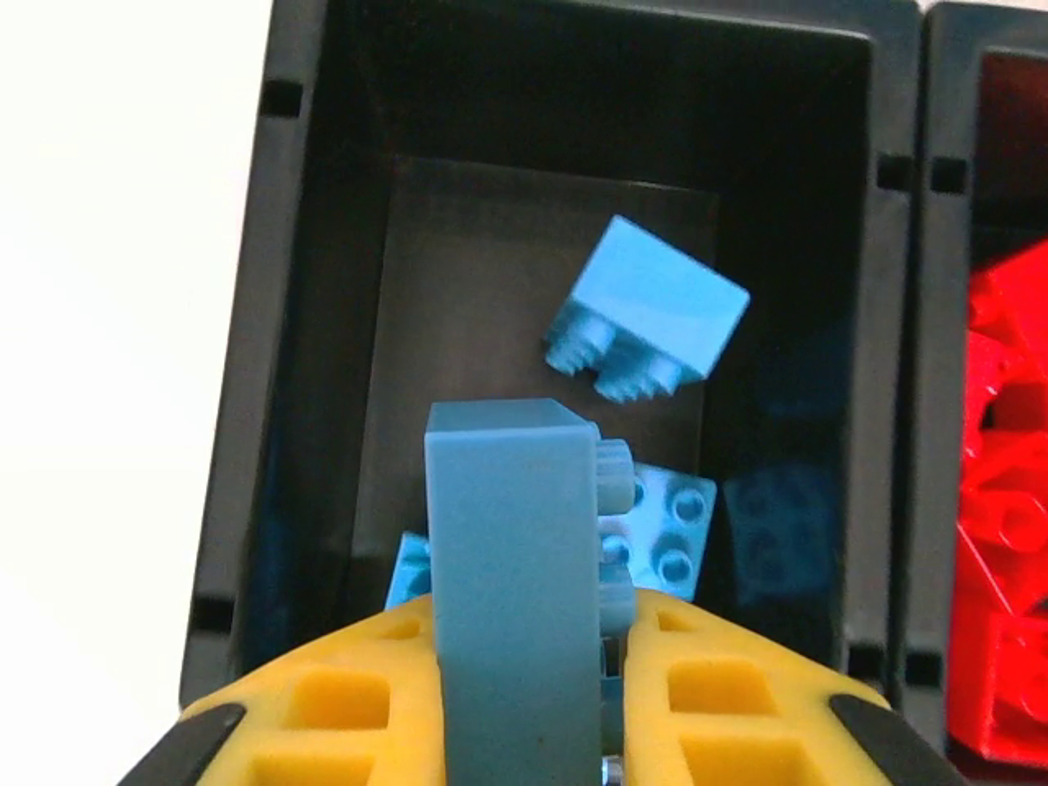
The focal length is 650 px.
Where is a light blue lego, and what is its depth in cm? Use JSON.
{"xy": [649, 318], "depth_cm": 12.6}
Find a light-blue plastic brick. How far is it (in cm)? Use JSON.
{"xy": [660, 539], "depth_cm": 16.7}
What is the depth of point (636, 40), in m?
0.127
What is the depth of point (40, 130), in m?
0.185
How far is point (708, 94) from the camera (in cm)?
14.4
